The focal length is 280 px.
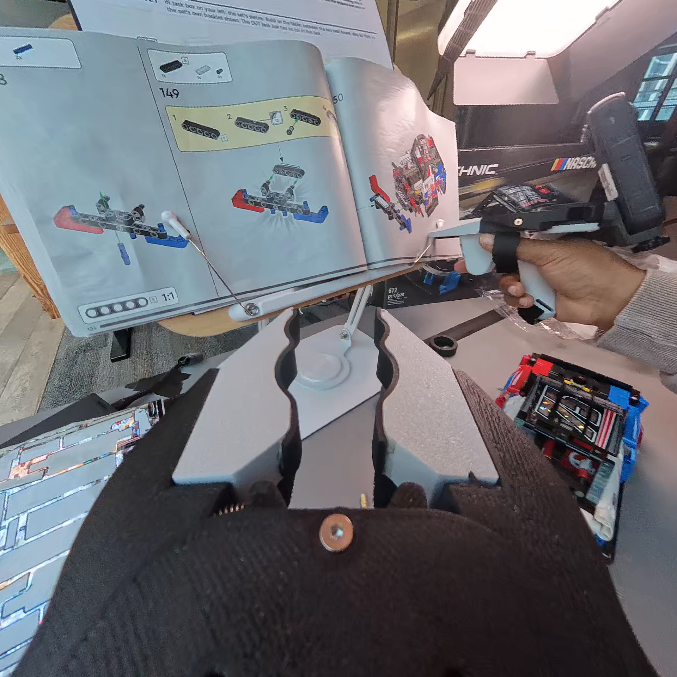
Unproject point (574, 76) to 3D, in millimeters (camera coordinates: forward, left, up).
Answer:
(427, -355, 394)

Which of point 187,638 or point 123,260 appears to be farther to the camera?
point 123,260

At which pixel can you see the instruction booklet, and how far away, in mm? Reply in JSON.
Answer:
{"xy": [256, 176], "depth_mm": 243}

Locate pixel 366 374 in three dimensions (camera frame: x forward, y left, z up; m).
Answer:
(0.407, -0.041, -0.052)

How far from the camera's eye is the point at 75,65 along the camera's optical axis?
0.607ft

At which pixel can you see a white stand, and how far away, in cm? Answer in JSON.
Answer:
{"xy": [322, 370], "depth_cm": 40.6}

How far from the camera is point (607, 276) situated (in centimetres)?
24.6

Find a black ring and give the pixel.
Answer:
[443, 346]

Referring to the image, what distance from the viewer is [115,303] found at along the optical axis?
207mm

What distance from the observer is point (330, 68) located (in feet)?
0.878

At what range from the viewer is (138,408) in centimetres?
33.0

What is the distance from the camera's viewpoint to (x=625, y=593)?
0.212 meters

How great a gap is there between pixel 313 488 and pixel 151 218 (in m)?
0.274

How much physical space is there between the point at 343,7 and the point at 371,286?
291mm

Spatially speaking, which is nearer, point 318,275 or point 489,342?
point 318,275

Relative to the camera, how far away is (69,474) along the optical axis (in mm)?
273

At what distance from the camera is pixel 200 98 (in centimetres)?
22.0

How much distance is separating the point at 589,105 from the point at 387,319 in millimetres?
599

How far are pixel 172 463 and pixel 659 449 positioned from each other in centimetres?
46.0

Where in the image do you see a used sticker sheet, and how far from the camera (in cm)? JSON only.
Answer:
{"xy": [55, 476], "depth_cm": 27.0}

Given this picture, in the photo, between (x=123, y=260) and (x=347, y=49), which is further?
(x=347, y=49)
